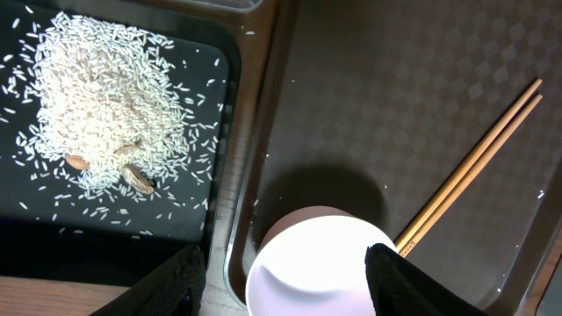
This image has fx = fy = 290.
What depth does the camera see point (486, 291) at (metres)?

I'd say 0.289 m.

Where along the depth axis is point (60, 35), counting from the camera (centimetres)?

I'd say 19.1 cm.

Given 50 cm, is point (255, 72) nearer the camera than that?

yes

